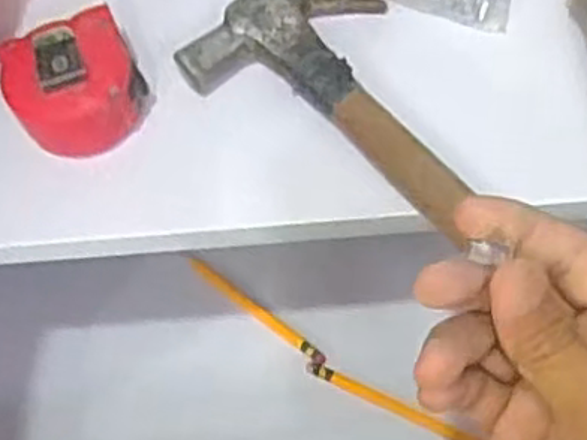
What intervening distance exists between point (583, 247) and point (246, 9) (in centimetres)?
23.6

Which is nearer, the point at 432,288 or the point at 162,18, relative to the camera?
the point at 432,288

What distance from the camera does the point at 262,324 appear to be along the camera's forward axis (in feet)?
1.997

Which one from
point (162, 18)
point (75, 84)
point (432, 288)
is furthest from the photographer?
point (162, 18)

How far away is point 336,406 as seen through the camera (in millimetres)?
579

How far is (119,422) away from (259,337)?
0.104m

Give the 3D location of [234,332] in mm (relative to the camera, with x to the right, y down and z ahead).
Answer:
(-37, 73, 610)

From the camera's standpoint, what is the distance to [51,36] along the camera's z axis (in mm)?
468

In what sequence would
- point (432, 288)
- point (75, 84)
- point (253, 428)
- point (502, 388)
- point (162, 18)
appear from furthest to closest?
point (253, 428), point (162, 18), point (75, 84), point (502, 388), point (432, 288)

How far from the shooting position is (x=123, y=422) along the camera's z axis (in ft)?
1.996

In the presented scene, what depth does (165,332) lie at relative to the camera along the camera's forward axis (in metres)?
0.616

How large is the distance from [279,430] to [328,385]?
0.041 m

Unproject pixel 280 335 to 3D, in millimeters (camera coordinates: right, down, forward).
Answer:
(-8, 75, 605)

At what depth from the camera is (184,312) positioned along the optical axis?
616mm

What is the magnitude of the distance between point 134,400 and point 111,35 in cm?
24.7

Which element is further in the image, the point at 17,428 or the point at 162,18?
the point at 17,428

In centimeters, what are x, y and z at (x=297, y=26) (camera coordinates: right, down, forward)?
(0.3, -9.9, 48.5)

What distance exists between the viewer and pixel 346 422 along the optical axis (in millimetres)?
572

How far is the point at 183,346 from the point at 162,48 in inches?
7.90

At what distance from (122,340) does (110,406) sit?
4.2 centimetres

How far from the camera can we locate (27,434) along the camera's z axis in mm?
605

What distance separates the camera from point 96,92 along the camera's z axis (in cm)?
45.8

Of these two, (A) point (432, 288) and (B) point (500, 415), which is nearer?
(A) point (432, 288)
